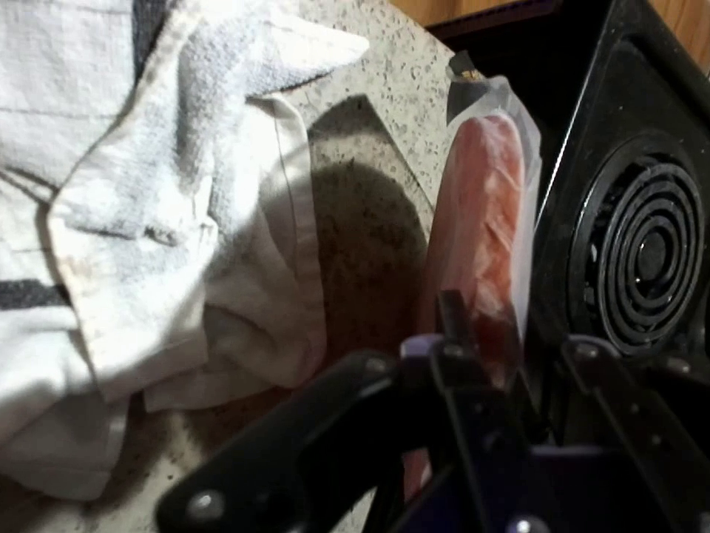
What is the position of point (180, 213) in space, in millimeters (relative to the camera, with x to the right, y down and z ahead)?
(-75, -23, 239)

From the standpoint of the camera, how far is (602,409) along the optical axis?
0.311ft

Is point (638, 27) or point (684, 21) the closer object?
point (638, 27)

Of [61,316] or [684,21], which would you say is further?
[684,21]

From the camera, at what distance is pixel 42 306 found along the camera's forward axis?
0.720 ft

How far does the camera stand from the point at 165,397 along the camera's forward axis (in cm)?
26.8

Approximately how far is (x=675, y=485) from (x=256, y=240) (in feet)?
0.72

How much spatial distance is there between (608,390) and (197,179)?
0.619ft

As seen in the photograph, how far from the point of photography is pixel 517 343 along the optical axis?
14.5cm

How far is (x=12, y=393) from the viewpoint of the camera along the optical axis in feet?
0.73

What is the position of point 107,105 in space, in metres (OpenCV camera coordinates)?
(-0.091, -0.059, 0.207)

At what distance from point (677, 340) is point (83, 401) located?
462 millimetres

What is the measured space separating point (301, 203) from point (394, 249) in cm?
7.3

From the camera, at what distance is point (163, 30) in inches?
7.81

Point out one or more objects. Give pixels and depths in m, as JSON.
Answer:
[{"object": "worktop", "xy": [390, 70], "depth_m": 0.316}, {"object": "white towel", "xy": [128, 244], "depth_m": 0.235}]

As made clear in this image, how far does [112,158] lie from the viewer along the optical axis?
21.7 cm

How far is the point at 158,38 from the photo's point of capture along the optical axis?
0.20 m

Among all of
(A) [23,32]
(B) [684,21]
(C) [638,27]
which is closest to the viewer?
(A) [23,32]
